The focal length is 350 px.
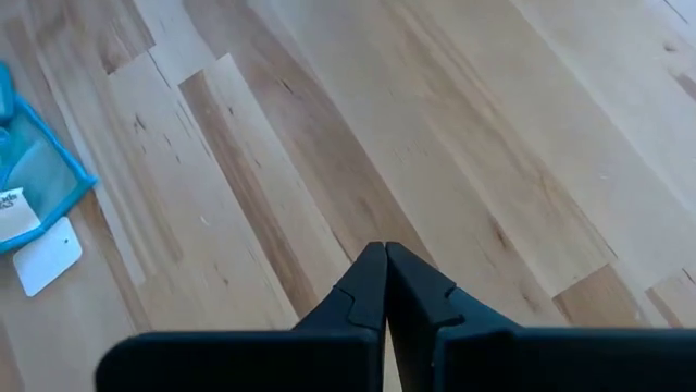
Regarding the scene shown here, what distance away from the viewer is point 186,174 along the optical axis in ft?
0.786

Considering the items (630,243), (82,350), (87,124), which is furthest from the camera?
(87,124)

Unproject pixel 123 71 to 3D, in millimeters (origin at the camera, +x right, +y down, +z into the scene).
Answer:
(-174, -94, 261)

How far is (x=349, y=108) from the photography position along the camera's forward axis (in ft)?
0.762

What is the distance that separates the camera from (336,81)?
23.7 cm

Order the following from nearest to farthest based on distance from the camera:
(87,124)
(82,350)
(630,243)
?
(630,243) → (82,350) → (87,124)

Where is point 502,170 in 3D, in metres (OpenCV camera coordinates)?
(0.089, -0.016, 0.213)

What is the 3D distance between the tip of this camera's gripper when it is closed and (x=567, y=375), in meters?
0.075

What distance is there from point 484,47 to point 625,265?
155 mm

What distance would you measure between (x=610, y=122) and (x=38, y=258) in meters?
0.385

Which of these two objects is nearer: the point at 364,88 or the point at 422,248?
the point at 422,248

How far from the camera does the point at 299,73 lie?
241 millimetres

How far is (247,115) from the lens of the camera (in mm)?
241

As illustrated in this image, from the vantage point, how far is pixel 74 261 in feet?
0.781

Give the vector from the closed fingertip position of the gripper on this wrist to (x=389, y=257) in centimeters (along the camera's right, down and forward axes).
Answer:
(-0.2, -0.3, -1.8)

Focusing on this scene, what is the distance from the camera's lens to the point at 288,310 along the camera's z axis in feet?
0.705

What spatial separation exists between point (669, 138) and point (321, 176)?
207mm

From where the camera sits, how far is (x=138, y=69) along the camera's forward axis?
0.259 meters

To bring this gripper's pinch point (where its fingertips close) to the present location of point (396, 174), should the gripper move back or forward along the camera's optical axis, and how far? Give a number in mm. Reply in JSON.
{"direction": "forward", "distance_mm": 112}

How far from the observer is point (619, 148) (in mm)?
206

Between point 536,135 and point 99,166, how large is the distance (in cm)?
29.6

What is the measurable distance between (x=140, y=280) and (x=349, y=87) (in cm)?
18.8

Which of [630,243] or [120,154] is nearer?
[630,243]

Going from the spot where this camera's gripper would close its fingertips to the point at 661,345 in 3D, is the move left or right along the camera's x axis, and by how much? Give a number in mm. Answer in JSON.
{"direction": "right", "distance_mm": 19}

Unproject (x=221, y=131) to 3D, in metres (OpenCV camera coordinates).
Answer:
(-0.092, -0.046, 0.242)

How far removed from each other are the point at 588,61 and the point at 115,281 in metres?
0.337
